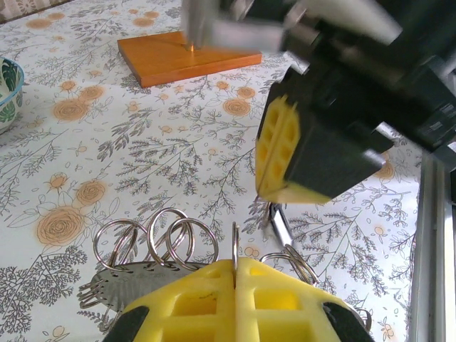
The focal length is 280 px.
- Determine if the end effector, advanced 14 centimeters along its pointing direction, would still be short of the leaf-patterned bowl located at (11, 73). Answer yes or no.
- Yes
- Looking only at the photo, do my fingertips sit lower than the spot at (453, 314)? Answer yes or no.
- No
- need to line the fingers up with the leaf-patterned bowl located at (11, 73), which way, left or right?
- Left
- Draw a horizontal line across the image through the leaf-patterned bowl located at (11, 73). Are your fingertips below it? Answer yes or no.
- Yes
